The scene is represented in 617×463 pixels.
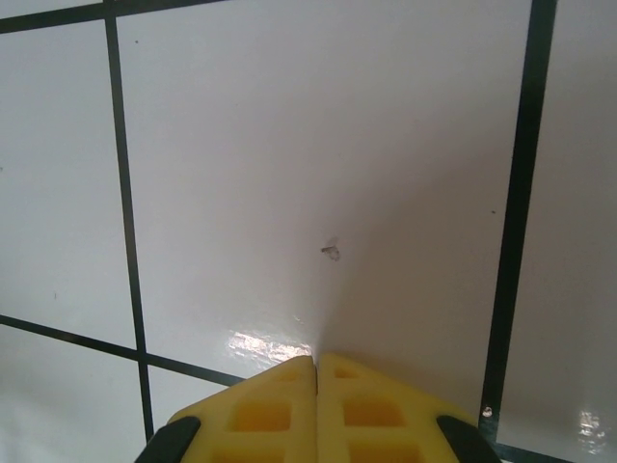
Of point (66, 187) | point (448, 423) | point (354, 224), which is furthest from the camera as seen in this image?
point (66, 187)

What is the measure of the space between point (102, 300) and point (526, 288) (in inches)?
4.74

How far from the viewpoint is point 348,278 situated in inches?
3.52

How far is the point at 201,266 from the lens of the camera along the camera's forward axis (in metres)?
0.105

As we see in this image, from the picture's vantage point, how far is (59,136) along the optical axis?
0.115 m

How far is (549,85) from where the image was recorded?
0.222 ft

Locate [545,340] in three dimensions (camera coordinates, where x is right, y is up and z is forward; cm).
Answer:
(4.8, -2.1, 7.7)

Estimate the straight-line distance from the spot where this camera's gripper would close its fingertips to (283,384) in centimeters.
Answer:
2.0

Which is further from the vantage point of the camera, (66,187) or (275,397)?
(66,187)

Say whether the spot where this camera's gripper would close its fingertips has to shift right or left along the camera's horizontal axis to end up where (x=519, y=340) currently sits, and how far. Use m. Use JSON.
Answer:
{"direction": "right", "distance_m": 0.042}

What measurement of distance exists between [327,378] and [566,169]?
0.060 metres

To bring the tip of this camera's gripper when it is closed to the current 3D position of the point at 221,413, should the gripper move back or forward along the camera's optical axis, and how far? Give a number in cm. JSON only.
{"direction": "back", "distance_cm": 2.8}

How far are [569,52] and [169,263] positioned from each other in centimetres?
10.4

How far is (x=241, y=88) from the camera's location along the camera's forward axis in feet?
0.294

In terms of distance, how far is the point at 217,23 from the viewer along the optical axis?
0.290ft

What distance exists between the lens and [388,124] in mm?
79

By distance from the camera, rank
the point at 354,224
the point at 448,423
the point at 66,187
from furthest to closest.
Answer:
the point at 66,187
the point at 354,224
the point at 448,423

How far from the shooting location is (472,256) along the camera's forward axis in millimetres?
78

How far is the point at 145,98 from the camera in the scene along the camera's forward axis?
100 mm

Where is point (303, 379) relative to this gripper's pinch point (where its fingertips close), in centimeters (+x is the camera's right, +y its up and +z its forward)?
(-0.3, 0.5, -1.6)

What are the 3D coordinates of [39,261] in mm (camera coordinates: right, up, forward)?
(-93, -9, 131)

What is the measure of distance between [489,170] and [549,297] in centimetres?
2.8

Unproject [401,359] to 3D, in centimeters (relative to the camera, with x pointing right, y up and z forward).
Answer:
(2.2, -2.9, 8.9)

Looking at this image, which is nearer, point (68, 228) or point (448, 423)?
point (448, 423)

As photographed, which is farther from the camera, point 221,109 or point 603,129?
point 221,109

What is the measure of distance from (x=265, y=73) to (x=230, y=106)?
12 millimetres
